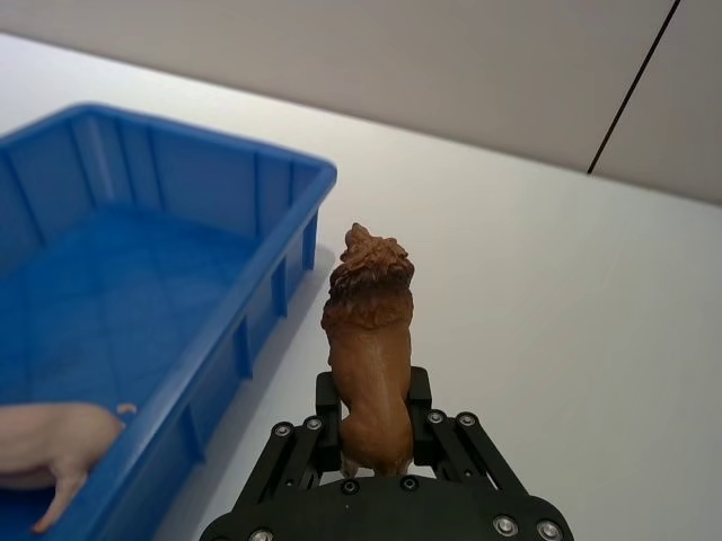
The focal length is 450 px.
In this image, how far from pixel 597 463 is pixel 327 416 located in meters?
0.16

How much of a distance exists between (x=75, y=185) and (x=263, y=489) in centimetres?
26.2

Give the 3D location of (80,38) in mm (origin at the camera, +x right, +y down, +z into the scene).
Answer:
(-347, -290, 549)

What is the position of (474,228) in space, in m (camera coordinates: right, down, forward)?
(0.098, -0.036, 0.376)

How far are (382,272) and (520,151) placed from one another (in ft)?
1.33

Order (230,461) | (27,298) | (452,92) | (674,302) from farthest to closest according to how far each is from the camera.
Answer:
(452,92)
(674,302)
(27,298)
(230,461)

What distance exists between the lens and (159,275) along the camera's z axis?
0.910 feet

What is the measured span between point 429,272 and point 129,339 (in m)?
0.20

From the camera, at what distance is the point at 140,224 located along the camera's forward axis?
0.31 m

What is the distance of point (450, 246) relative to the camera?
13.89 inches

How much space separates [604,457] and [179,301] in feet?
0.81

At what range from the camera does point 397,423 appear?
5.73 inches

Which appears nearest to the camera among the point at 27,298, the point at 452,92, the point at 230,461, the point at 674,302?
the point at 230,461

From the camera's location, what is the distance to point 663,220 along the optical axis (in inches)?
16.96

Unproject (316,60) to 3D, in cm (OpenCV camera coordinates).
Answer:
(-4.7, -23.6, 49.4)

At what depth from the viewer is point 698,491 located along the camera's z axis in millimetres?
218

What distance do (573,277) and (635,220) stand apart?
0.14 m

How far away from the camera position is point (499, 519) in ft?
0.33

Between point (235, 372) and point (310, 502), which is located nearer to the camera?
point (310, 502)

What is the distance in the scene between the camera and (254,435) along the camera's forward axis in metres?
0.21

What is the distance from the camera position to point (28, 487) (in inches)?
6.53

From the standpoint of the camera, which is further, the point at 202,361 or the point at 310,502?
the point at 202,361

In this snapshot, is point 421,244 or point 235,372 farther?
point 421,244
